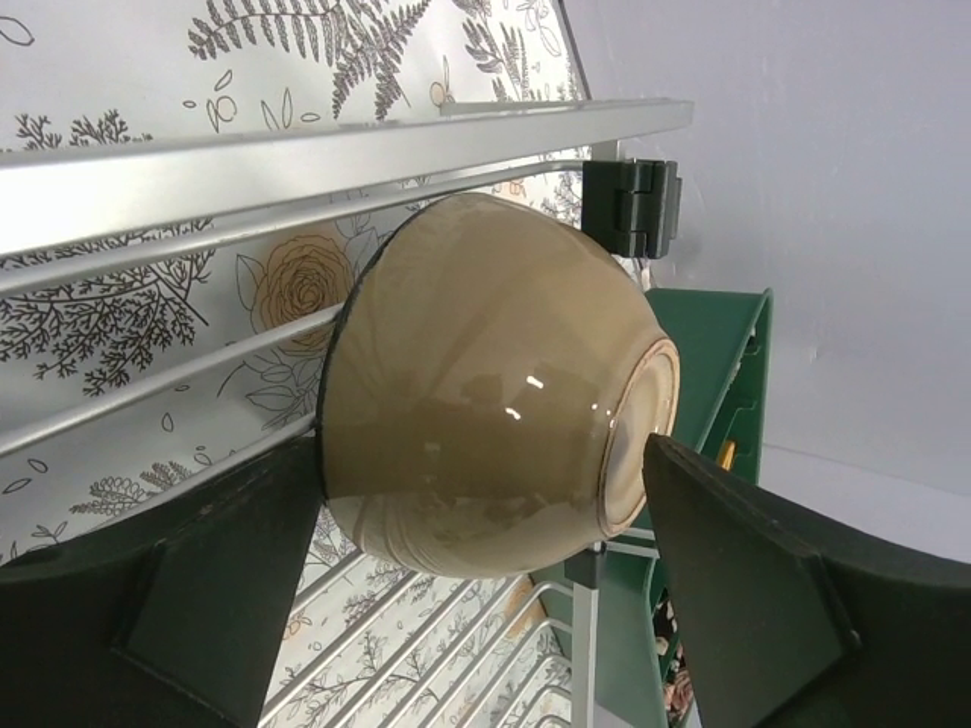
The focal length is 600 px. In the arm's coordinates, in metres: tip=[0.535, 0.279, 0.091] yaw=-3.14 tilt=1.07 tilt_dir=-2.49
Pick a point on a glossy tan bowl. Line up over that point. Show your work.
Glossy tan bowl: at (486, 395)
Going straight down, the gripper lands at: (480, 447)
Offset right in the picture ≈ -0.018 m
Offset up in the picture ≈ 0.022 m
Picture right, in the arm's axes = (cos(yaw), sin(yaw)) = (cos(-3.14), sin(-3.14)) = (-1.000, -0.002)
Picture up, in the arm's axes = (-sin(yaw), cos(yaw)) = (0.002, -1.000)
Move = offset right · picture right + offset up · picture up = -0.018 · (-1.000, -0.002) + 0.022 · (0.002, -1.000) = (0.018, -0.022) m
New position = tip + move = (0.535, 0.279) + (0.018, -0.022) = (0.553, 0.257) m
Distance to move = √(0.018² + (-0.022)²) = 0.028 m
Lined up before moving (within 0.02 m)? 0.028 ≥ 0.02, so no
